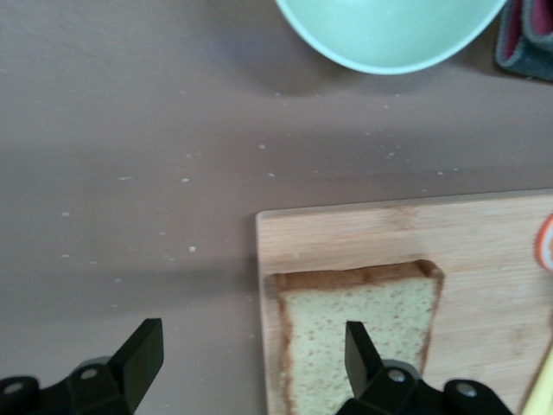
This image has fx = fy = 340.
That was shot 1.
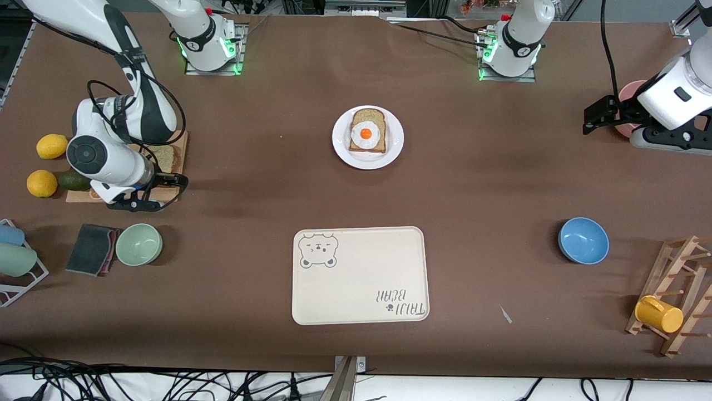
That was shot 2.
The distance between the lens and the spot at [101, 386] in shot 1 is 4 inches.
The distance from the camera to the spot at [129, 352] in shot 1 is 5 inches.
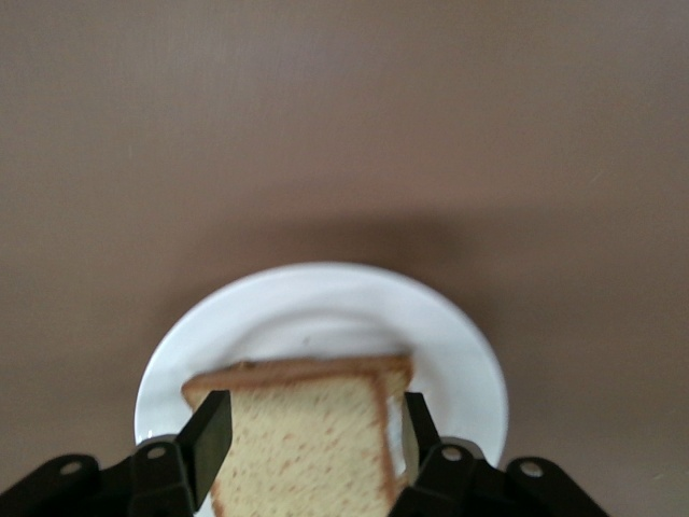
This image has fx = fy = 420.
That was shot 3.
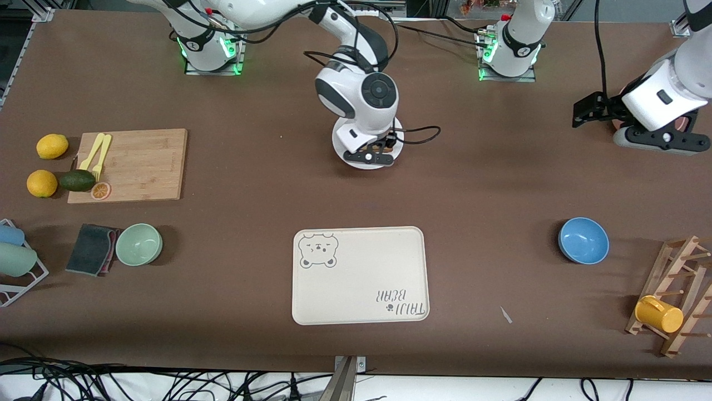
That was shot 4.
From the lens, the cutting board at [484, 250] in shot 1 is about 10 inches away.
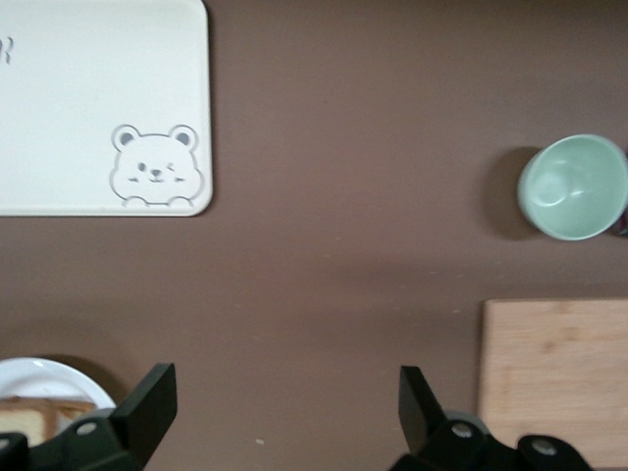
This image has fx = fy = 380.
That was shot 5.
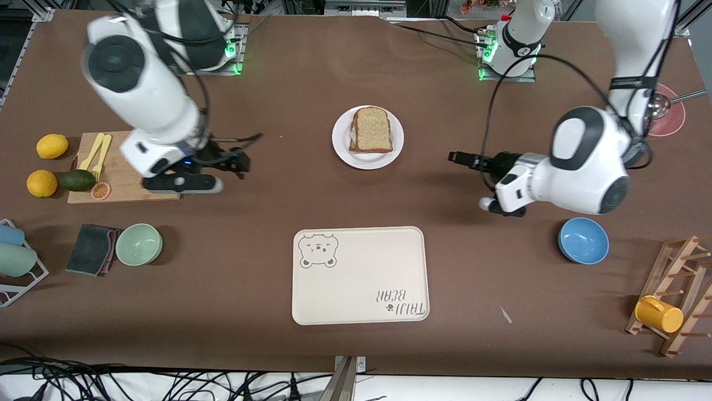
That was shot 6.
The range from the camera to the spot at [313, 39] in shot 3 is 9 inches.
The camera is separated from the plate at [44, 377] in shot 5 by 20 inches.
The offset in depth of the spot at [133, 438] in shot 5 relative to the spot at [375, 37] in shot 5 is -14 inches.
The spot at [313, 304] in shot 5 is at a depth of 20 inches.
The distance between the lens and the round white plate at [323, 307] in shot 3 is 10 inches.
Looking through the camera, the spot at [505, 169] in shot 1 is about 9 inches away.
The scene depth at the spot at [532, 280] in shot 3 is 11 inches.
